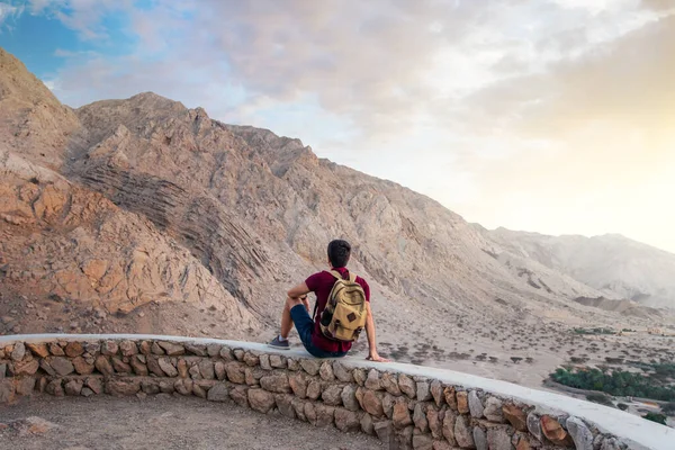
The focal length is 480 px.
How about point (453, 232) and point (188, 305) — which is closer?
point (188, 305)

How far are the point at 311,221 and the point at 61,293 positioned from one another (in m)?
19.0

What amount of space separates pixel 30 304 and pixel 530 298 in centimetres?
4026

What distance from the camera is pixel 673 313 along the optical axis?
57250mm

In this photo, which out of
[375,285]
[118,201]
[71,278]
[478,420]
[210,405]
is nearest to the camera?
[478,420]

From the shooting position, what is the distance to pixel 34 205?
14406 millimetres

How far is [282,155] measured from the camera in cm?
3988

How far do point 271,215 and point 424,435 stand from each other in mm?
25143

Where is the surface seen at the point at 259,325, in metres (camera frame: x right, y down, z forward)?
(-2.75, 3.54, 16.95)

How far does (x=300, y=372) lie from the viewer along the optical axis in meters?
4.93

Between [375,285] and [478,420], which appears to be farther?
[375,285]

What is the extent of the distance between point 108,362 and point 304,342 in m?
2.62

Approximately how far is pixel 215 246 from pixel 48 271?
915 centimetres

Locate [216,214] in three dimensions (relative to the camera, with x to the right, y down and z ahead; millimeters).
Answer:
(-5686, -502, 22688)

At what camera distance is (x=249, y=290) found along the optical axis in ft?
65.4

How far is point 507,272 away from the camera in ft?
169

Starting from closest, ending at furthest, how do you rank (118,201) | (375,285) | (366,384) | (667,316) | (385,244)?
(366,384) < (118,201) < (375,285) < (385,244) < (667,316)

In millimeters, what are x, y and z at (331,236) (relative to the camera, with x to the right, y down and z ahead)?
(-404, 771, 31484)

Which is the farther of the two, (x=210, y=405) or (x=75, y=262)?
(x=75, y=262)

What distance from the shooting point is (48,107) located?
84.4 ft

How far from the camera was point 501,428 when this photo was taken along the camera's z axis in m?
3.53

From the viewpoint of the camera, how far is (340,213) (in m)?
36.0

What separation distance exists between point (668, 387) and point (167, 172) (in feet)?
76.7
